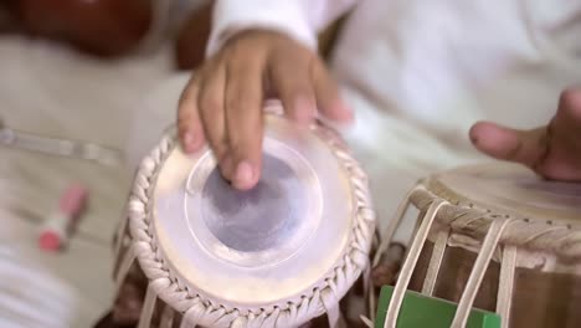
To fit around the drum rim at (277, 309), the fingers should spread 0.158 metres.
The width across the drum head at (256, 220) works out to 0.135 metres.
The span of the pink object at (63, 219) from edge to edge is 0.020 metres.
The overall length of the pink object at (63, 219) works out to 0.065 metres.
